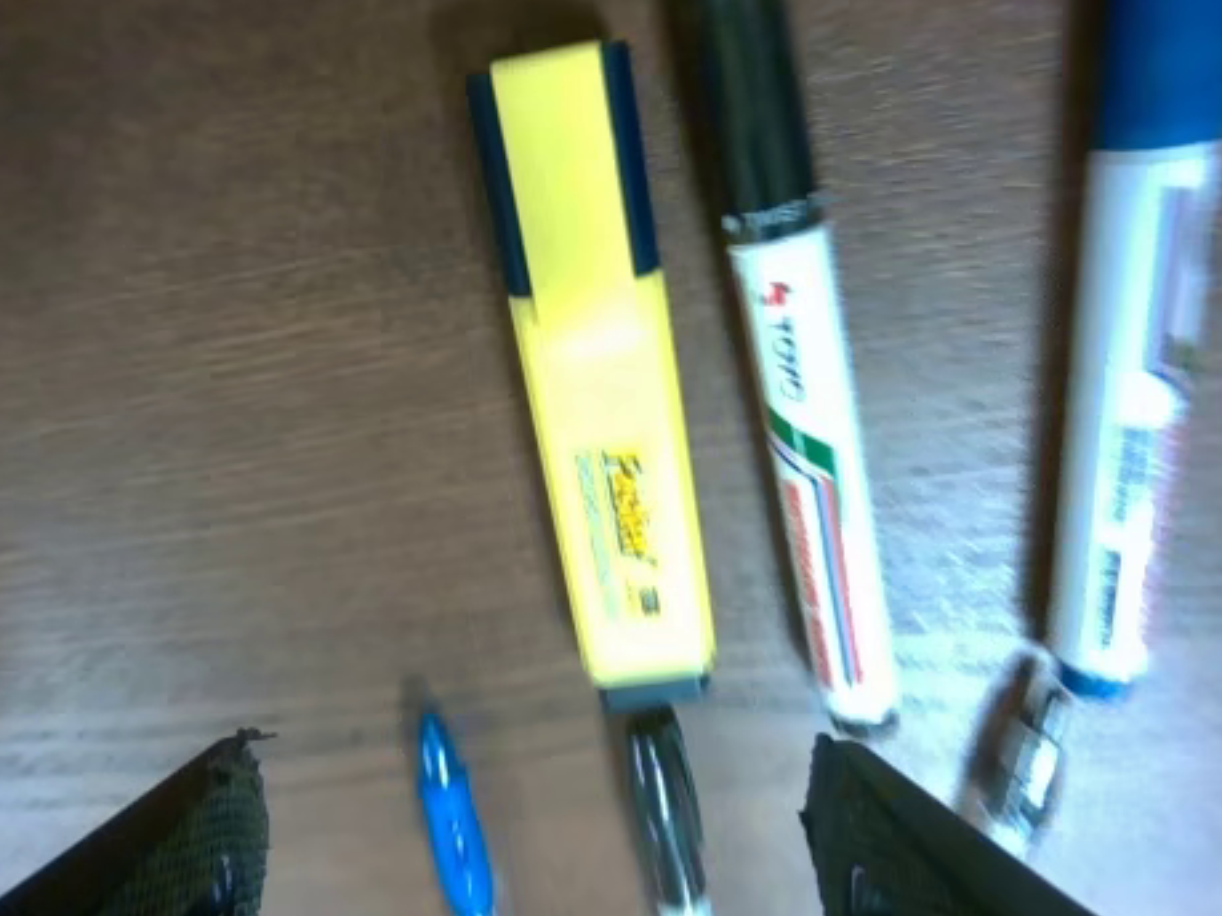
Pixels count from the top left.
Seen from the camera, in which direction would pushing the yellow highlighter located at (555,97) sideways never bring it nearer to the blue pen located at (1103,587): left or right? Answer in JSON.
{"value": "left"}
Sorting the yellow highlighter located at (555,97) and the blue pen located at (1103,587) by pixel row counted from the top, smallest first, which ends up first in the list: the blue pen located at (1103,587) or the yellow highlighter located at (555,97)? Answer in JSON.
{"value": "the yellow highlighter"}
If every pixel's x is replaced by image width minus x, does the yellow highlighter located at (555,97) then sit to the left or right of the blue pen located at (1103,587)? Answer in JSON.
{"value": "right"}
